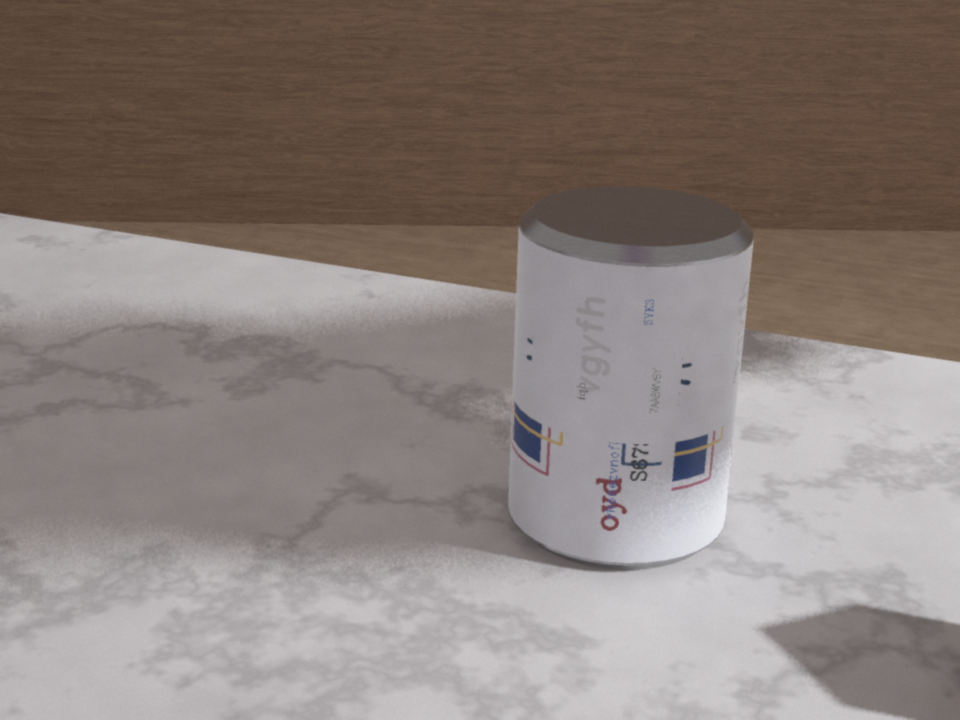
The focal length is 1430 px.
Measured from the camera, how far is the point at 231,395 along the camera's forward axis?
58.5 cm

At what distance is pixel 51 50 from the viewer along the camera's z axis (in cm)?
363.5

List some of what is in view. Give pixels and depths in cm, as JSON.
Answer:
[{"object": "can", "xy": [626, 373], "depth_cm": 43.4}]

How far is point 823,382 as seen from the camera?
0.61 meters

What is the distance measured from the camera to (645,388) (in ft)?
1.43

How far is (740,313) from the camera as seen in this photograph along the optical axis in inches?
17.60

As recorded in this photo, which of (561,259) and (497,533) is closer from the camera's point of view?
(561,259)

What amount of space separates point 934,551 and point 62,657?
0.926 feet

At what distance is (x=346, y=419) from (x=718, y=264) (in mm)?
192

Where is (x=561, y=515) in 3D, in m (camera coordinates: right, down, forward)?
(0.026, 0.050, 0.460)

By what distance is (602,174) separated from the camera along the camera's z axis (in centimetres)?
382.6

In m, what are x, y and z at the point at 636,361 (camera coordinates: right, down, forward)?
(0.047, 0.000, 0.433)

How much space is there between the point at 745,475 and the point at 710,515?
0.07 m

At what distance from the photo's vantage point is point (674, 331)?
0.43 meters

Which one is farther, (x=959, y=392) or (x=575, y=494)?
(x=959, y=392)

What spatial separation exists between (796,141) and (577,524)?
3.51 m

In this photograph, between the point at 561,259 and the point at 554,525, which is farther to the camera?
the point at 554,525

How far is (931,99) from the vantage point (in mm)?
3788
